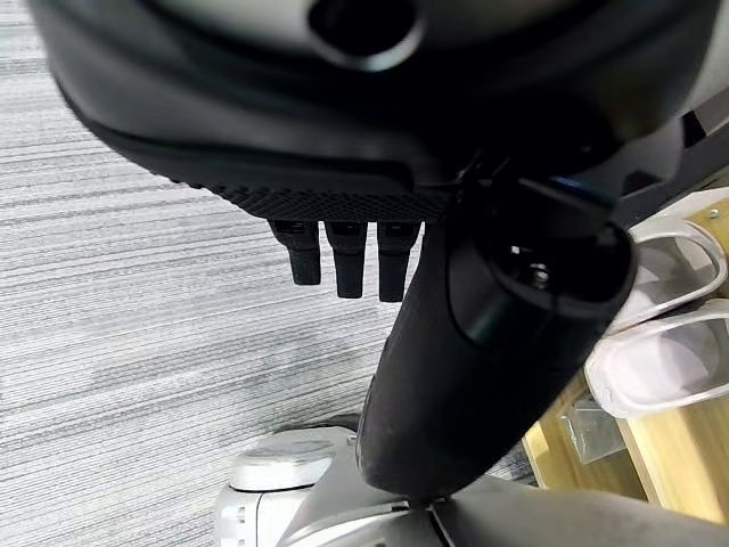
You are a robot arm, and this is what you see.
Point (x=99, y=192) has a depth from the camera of 52.6 cm.
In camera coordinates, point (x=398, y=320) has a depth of 7.6 cm.
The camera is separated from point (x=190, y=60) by 4.4 cm.
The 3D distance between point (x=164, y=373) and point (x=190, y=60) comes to 56.2 cm.
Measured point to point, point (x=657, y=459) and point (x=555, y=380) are 40.6 cm apart.
